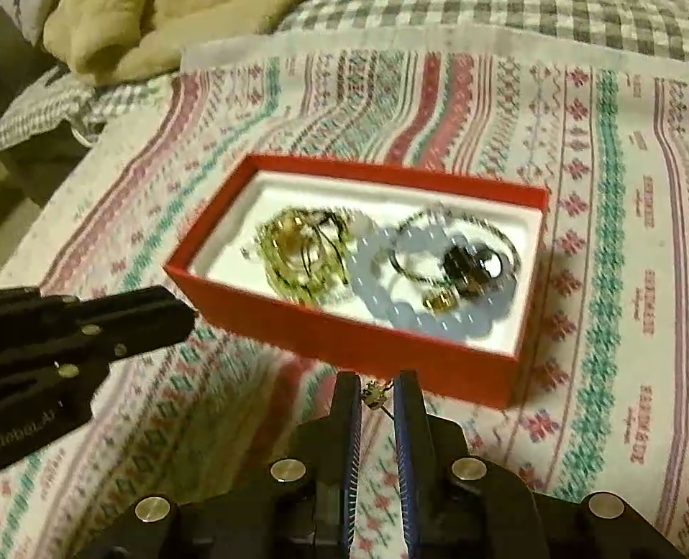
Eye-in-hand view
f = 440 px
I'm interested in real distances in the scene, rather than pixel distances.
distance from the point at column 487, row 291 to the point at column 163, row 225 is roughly 251 millimetres
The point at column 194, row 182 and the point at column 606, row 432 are 338 millimetres apart.
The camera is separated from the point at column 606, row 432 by 165 millimetres.
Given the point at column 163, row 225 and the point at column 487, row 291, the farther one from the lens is the point at column 163, row 225.
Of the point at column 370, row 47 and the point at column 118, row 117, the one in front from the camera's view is the point at column 370, row 47.
